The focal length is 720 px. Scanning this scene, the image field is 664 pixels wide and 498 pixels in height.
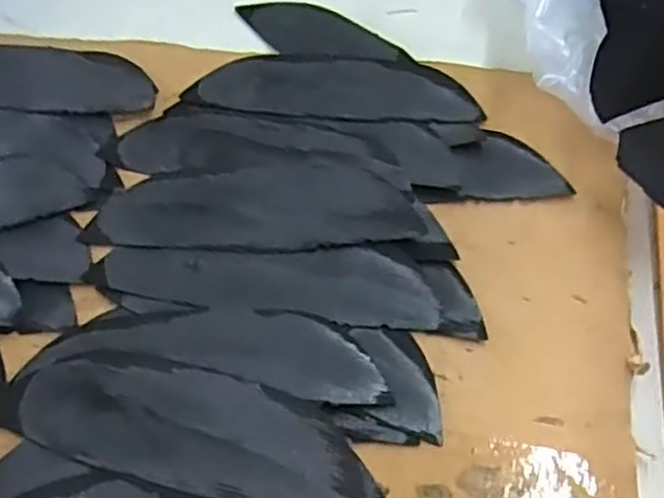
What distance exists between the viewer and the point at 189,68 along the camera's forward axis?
39.6cm

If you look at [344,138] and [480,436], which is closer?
[480,436]

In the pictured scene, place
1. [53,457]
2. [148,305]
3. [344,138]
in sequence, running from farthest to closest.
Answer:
[344,138] → [148,305] → [53,457]

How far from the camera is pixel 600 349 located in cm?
29.1

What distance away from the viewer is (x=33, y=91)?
0.394 metres

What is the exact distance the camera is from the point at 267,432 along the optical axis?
272 millimetres

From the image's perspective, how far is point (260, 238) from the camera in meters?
0.325

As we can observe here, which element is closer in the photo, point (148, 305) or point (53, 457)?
point (53, 457)

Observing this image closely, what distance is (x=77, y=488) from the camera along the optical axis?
266 mm

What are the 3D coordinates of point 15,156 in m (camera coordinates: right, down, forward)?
(-0.159, -0.046, 0.366)

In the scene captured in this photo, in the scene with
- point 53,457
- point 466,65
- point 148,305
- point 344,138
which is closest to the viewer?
point 53,457

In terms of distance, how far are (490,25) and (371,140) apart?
0.125 meters

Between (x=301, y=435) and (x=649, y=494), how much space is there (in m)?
0.131

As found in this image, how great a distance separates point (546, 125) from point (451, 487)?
0.188 m

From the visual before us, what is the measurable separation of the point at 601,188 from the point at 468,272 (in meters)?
0.079

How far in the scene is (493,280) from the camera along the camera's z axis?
0.311m

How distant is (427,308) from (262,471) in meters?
0.094

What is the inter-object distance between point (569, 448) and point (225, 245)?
167mm

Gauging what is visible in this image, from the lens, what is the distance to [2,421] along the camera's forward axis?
28.5 cm

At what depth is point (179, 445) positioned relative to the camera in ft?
0.898

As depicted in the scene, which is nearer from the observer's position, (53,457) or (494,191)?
(53,457)

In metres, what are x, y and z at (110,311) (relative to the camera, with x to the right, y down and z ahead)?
(-0.095, 0.027, 0.311)

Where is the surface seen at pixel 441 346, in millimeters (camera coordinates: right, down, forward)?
(45, 40, 295)
